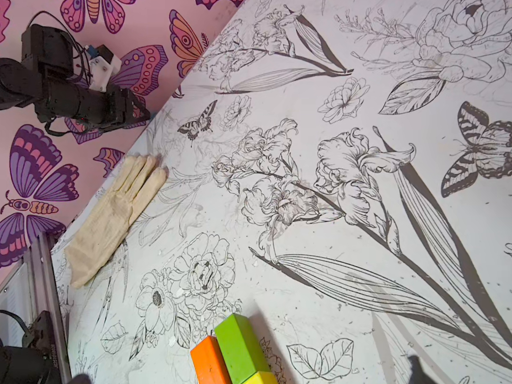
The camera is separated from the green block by 314 millimetres.
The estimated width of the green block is 39 millimetres.
